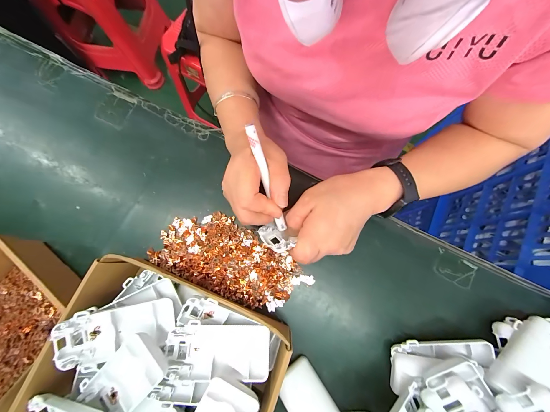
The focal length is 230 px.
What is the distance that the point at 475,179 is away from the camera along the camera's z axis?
0.875ft

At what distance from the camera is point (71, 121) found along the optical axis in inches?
13.36

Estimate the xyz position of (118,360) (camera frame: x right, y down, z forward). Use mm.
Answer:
(-137, 135, 204)

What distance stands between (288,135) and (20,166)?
15.25 inches

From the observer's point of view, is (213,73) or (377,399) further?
(213,73)

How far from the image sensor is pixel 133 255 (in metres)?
0.295

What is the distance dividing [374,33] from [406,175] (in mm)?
132

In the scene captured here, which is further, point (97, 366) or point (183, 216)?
point (183, 216)

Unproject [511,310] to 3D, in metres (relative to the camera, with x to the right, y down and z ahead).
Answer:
(0.268, 0.119, 0.265)

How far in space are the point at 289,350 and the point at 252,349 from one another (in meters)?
0.039

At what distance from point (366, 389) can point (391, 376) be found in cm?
3.0

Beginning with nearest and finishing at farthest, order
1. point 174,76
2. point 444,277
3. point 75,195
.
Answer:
1. point 444,277
2. point 75,195
3. point 174,76

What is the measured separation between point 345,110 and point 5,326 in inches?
18.07

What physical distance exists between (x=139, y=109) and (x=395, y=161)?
0.351 m

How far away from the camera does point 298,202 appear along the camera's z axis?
24.1 centimetres

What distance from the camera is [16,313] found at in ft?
0.905

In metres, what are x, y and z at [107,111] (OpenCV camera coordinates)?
(-0.242, -0.137, 0.339)

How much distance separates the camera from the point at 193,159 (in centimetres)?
32.1

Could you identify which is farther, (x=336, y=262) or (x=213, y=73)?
(x=213, y=73)

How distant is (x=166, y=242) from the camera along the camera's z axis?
294 mm

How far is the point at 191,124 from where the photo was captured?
1.097ft

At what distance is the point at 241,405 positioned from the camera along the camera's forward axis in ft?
0.644

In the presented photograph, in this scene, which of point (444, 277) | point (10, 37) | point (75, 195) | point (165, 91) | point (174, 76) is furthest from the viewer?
point (165, 91)
